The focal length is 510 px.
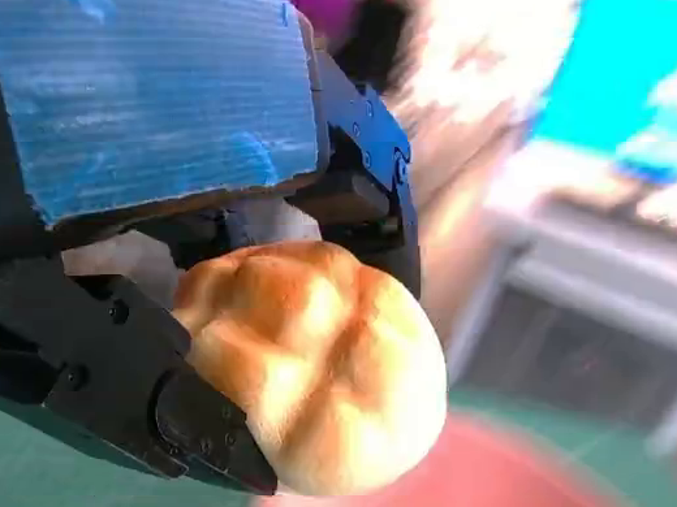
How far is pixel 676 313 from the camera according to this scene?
0.960 metres

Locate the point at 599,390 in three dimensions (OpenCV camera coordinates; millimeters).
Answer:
(644, 340, 1262)

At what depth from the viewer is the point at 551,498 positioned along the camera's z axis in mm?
279

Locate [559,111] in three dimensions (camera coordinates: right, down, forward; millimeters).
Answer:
(469, -303, 1107)

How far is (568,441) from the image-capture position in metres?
0.445

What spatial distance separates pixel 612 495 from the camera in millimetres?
398

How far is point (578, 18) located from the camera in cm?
104.1

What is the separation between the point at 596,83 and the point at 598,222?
11.47 inches

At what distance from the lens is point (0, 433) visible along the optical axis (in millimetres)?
302

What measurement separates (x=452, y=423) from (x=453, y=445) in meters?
0.013

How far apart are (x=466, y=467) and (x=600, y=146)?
1002 mm

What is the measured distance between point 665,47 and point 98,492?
1.185 metres

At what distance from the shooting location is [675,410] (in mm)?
1242

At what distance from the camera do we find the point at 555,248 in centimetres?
102.0

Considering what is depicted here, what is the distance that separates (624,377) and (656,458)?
0.891m

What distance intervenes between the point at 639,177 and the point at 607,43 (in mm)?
282

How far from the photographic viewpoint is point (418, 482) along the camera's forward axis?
295mm

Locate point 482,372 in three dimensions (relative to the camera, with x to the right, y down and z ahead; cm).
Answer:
(37.1, 30.9, 132.1)
